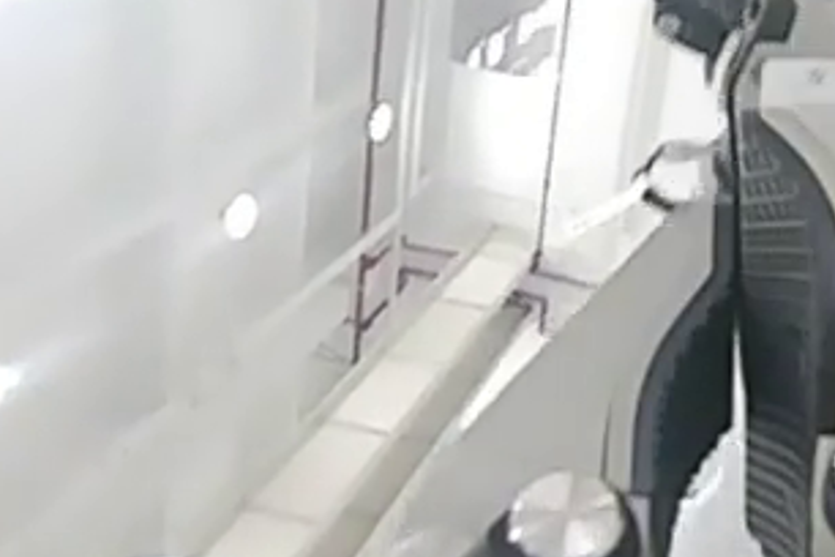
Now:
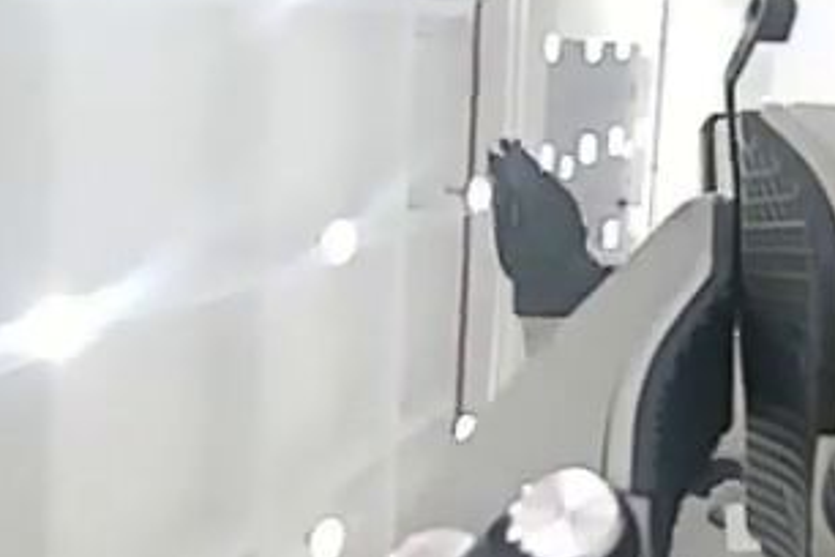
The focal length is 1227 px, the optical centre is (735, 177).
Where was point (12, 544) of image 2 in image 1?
out of view
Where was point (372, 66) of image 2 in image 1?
out of view
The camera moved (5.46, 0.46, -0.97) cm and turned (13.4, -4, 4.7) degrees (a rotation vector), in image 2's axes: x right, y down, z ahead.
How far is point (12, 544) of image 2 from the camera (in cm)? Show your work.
Same point in image 1: out of view, so can't triangulate
Depth ≈ 507.2 cm
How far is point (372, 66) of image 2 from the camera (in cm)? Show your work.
Same point in image 1: out of view, so can't triangulate
Depth ≈ 712.9 cm
